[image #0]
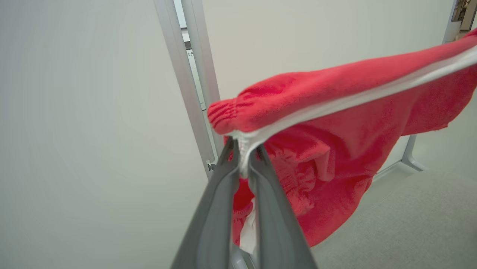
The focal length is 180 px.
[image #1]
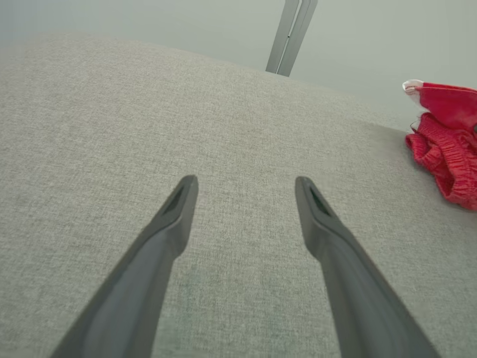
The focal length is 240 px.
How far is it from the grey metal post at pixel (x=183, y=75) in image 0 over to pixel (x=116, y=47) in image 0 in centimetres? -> 12.1 cm.
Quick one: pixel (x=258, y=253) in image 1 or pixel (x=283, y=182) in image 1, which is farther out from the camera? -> Pixel (x=283, y=182) in image 1.
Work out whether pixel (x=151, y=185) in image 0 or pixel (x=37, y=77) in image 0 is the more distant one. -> Pixel (x=151, y=185) in image 0.
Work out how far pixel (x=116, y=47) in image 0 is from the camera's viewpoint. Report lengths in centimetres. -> 30.9 cm.
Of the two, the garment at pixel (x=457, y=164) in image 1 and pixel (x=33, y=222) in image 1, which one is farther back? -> The garment at pixel (x=457, y=164) in image 1.
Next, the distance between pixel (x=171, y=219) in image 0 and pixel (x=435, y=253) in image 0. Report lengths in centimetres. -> 61.5 cm.
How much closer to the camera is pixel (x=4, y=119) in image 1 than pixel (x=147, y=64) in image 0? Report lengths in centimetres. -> 14.4 cm.
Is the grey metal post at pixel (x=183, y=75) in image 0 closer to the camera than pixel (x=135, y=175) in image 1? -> No.
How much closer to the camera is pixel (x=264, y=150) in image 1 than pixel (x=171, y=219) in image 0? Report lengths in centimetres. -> 27.4 cm.
